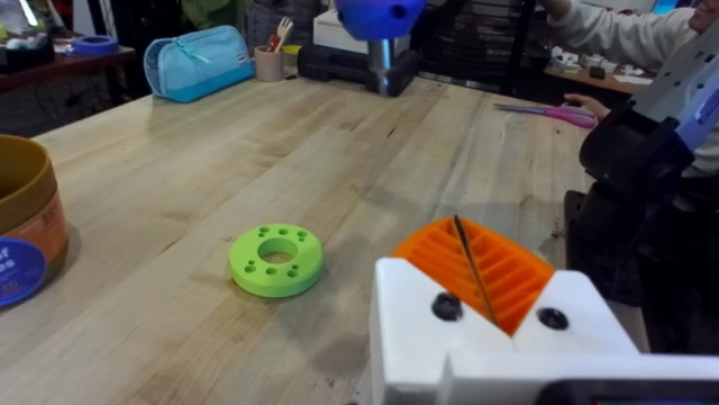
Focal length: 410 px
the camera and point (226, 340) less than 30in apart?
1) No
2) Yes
2
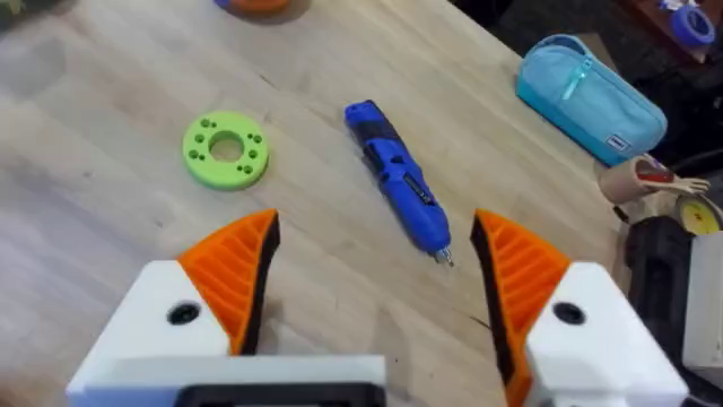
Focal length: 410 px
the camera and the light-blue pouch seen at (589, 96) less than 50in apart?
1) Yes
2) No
1
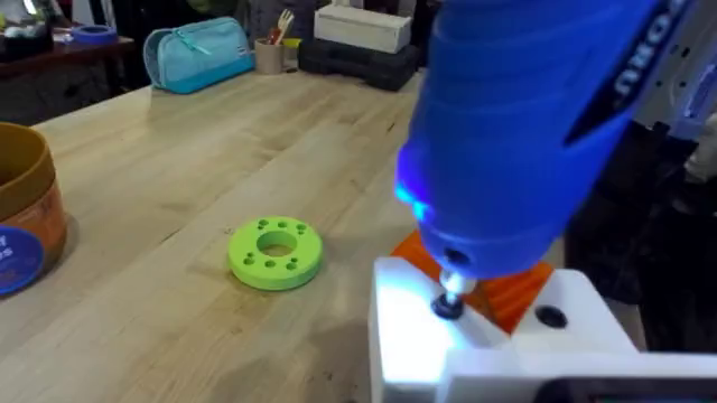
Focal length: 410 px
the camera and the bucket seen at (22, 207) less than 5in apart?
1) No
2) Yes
1
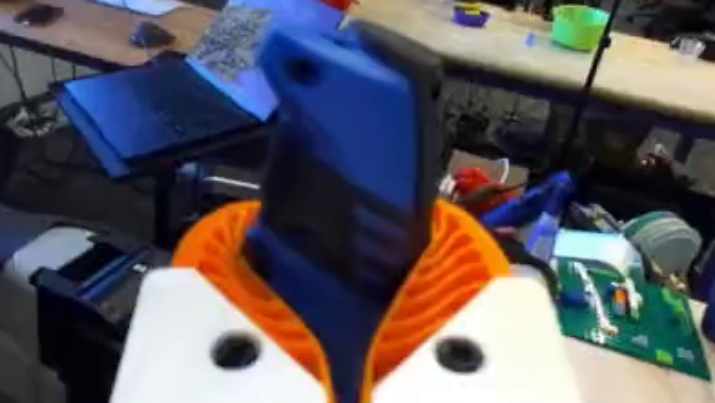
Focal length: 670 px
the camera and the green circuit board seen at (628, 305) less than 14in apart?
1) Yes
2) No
2
